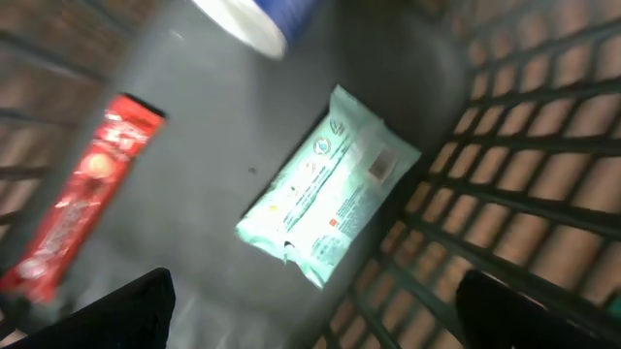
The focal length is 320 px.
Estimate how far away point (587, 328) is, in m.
0.117
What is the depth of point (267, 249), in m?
0.243
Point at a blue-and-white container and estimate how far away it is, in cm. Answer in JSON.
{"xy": [257, 18], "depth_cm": 18.7}
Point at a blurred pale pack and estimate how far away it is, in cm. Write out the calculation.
Position in the image: (325, 189)
Edge pixels: (276, 258), (380, 118)
Size in pixels = √((380 − 276)² + (258 − 118)²) = 174 px
True size ≈ 13.9 cm
Depth = focal length × true size ÷ size in pixels = 320 × 13.9 ÷ 174 = 25.6 cm
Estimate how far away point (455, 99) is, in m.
0.260
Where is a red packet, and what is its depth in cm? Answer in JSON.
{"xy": [82, 198], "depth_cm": 22.7}
